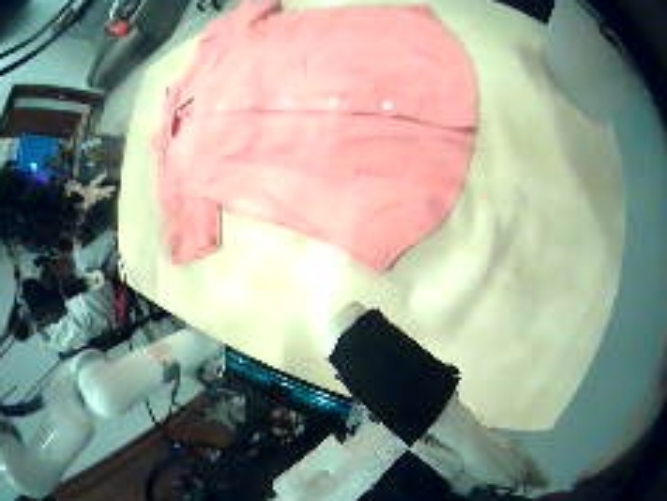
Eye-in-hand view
**Question:** Range to pixel 254,122?
**Answer:** ~304 millimetres.

**Question:** Estimate depth: pixel 485,263.
**Answer:** ~243 millimetres.

**Question:** Can you tell how far pixel 333,274 is from the camera?
**Answer:** ~300 millimetres.

**Question:** How far off is pixel 206,136 from pixel 465,291?
**Answer:** ~498 millimetres.

